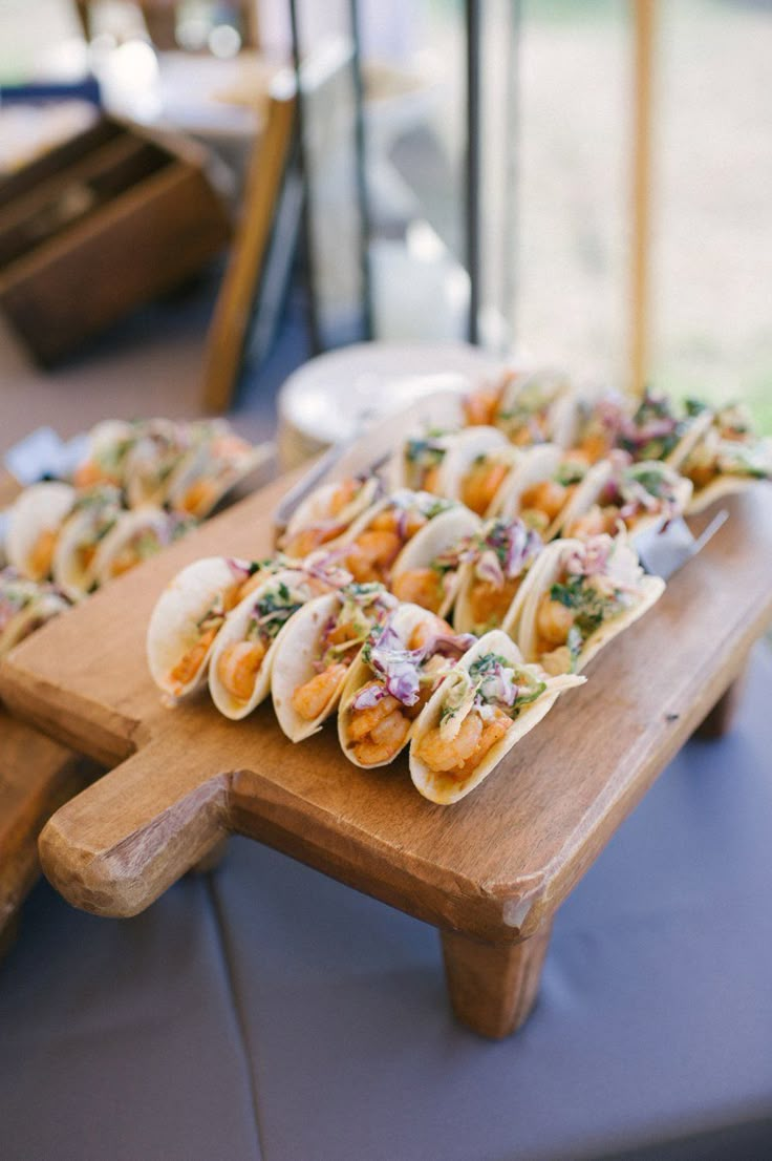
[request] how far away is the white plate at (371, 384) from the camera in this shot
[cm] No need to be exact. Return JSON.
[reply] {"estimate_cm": 121}
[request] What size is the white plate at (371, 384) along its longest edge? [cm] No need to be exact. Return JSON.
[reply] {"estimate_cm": 17}
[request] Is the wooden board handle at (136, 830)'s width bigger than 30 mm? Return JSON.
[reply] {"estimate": true}
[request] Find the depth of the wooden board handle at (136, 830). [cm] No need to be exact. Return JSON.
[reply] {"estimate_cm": 70}
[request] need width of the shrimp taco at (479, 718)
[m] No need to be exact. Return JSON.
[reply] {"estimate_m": 0.04}
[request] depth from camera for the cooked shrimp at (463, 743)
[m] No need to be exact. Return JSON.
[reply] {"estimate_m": 0.71}
